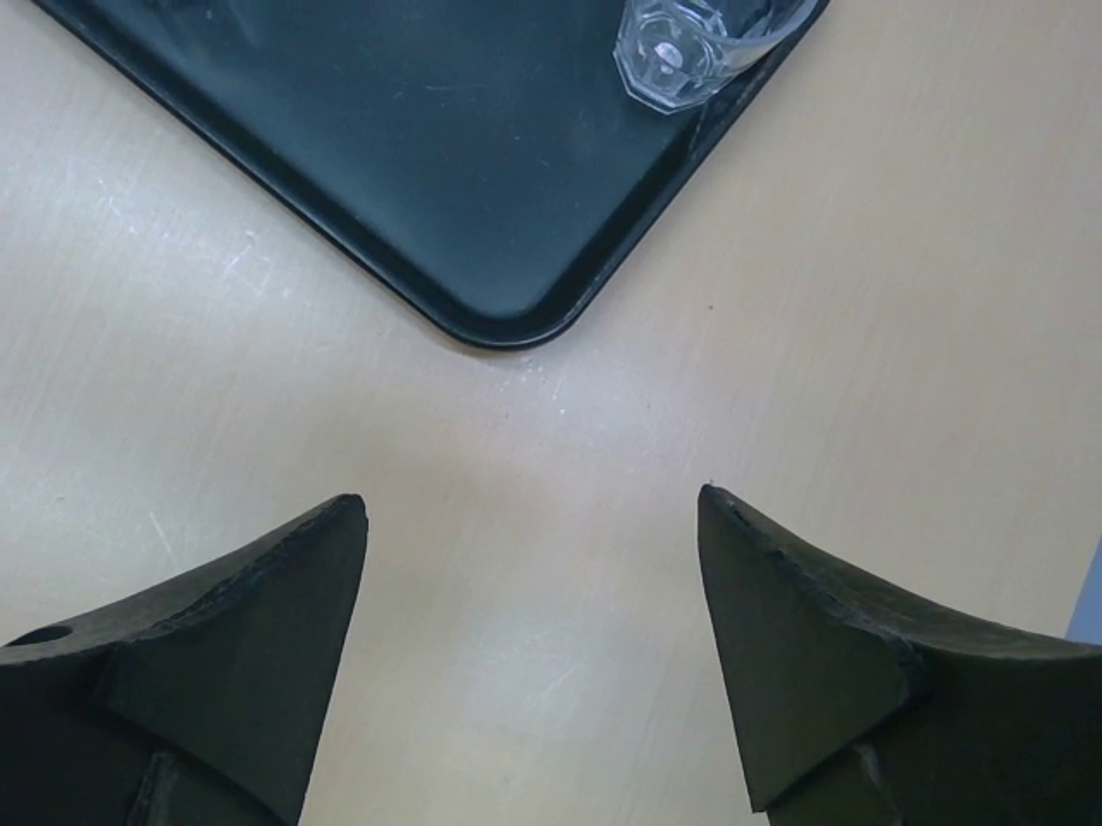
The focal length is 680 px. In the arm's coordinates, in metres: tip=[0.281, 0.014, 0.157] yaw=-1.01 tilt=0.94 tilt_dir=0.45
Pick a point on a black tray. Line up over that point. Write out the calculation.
Black tray: at (465, 145)
Where the gripper would land: (493, 483)
Error right in the image: about -0.012 m
Error up in the image: about 0.139 m
Image right, in the arm's axes = (cos(yaw), sin(yaw)) = (cos(-1.01), sin(-1.01)) = (0.532, -0.847)
Image up, in the arm's axes = (-sin(yaw), cos(yaw)) = (0.847, 0.532)
Move = error right * image right + error up * image up = -0.012 * (0.532, -0.847) + 0.139 * (0.847, 0.532) = (0.111, 0.084) m
Goal = tip + move = (0.281, 0.014) + (0.111, 0.084) = (0.392, 0.098) m
Length of the move = sqrt(0.111^2 + 0.084^2) = 0.139 m
Lined up to begin with (within 0.02 m)? 0.139 >= 0.02, so no
